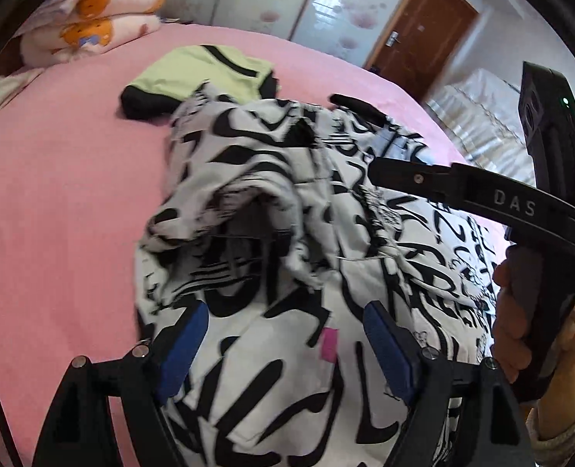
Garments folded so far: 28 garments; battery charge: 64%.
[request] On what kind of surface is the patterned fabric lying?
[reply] The patterned fabric is lying on a pink covering that appears to be spread over a bed.
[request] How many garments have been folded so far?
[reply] So far, 28 garments have been folded.
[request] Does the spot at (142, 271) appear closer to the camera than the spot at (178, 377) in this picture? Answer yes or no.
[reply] No.
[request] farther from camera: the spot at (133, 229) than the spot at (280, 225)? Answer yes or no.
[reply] Yes.
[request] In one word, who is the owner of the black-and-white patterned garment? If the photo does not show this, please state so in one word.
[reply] Unknown
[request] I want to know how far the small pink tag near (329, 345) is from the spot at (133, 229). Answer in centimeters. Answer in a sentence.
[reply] The straight-line distance between the small pink tag near (329, 345) and the spot at (133, 229) is 22.0cm.
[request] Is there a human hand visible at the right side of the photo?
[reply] Yes, part of a hand is visible at the right side of the photo.
